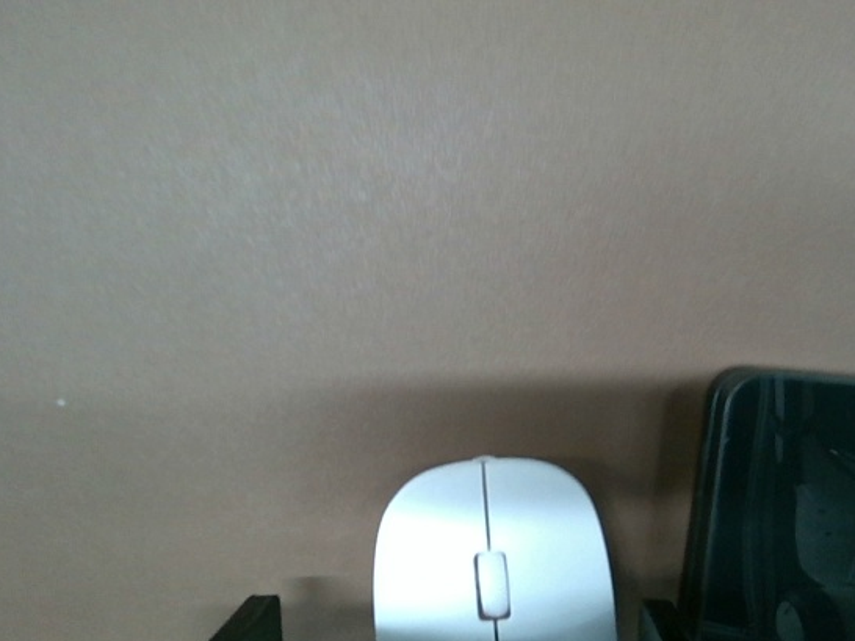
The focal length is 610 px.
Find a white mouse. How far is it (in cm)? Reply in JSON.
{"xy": [492, 583], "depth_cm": 14.0}
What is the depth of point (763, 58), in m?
0.149
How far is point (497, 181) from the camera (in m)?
0.151
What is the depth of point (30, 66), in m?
0.144
